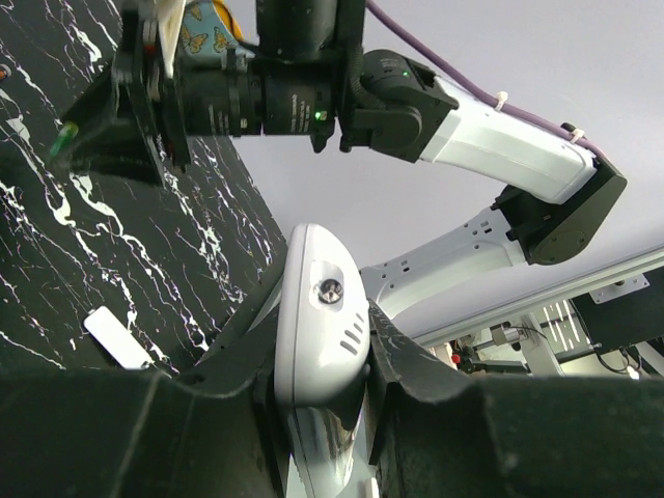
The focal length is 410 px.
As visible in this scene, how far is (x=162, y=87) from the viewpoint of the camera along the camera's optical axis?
0.248 meters

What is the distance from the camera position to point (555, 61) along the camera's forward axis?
2.253 ft

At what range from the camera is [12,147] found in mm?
309

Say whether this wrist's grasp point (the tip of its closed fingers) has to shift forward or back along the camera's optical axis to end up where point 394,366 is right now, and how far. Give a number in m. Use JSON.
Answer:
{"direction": "back", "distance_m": 0.067}

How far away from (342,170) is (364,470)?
526 mm

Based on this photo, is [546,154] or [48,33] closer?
[546,154]

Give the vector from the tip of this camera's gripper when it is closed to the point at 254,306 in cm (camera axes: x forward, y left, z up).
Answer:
(41.4, 10.8, -5.6)

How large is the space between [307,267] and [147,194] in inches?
16.14

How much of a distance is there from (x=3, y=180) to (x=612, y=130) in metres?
0.864

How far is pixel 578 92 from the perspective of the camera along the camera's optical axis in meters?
0.698

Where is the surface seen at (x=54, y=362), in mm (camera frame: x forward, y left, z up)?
(271, 189, -74)

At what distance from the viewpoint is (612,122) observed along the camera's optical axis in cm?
70.7

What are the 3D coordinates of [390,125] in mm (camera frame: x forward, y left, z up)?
(297, -42, 94)

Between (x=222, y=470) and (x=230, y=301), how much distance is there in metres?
0.467

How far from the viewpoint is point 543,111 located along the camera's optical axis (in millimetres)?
716

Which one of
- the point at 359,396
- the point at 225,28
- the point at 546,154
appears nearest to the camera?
the point at 359,396

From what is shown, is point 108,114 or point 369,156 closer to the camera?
point 108,114

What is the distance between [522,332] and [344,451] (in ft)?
3.759

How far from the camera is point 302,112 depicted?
297 millimetres

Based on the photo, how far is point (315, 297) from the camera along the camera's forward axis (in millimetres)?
84

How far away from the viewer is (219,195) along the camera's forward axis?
600 millimetres

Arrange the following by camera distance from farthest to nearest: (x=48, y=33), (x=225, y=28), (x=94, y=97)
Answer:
(x=225, y=28)
(x=48, y=33)
(x=94, y=97)

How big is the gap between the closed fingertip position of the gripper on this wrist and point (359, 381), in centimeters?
6.6

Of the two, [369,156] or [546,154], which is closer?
[546,154]

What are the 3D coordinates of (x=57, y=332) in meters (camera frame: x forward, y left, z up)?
(0.282, 0.194, -0.056)

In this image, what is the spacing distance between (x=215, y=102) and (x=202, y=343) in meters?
0.254

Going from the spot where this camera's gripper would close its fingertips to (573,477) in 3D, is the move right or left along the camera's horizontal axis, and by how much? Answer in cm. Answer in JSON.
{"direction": "right", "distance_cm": 1.9}
